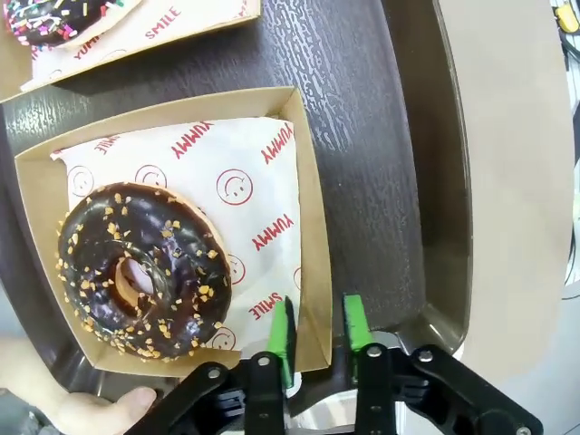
Query: Estimate the camera's range to pixel x=252, y=207. Tell me briefly.
Result: The depth is 14.7 cm.
Query: What depth does the camera see pixel x=187, y=246 at? Tell me briefly.
Result: Approximately 13.5 cm.
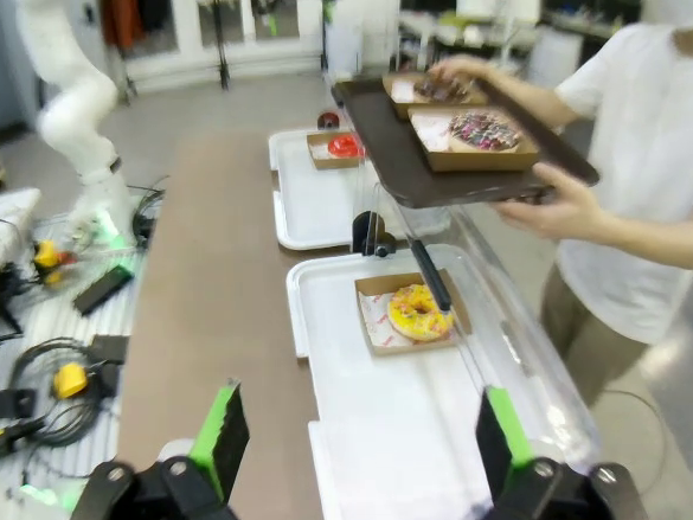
Query: Estimate the camera's range to the yellow donut at x=419, y=313. Tell me briefly.
Result: The depth is 59.6 cm.
Query: What depth does the camera see pixel x=639, y=291 at? Tell me briefly.
Result: Approximately 60.6 cm.
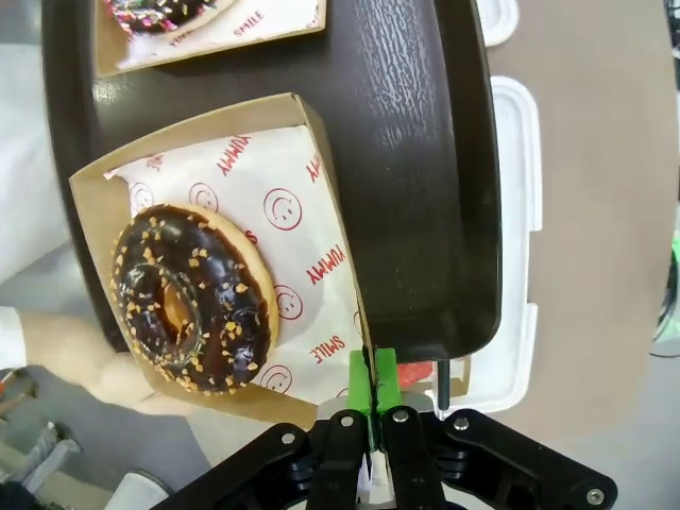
Query: Estimate the camera's range to the cardboard tray at x=324, y=228. Tell me briefly.
Result: The depth is 14.7 cm.
Query: What depth does the camera see pixel x=194, y=307 at? Tell me briefly.
Result: Approximately 14.3 cm.
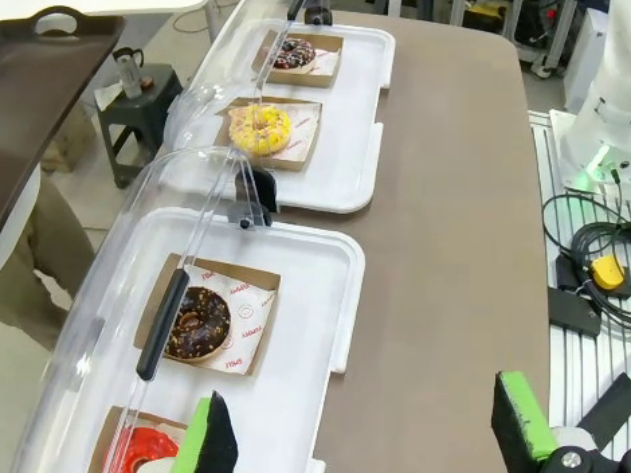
Query: Estimate the camera's range to pixel x=253, y=182. Tell me briefly.
Result: The depth is 57.6 cm.
Query: What depth does the camera see the chocolate donut at x=198, y=321 at? Tell me briefly.
Result: Approximately 53.9 cm.
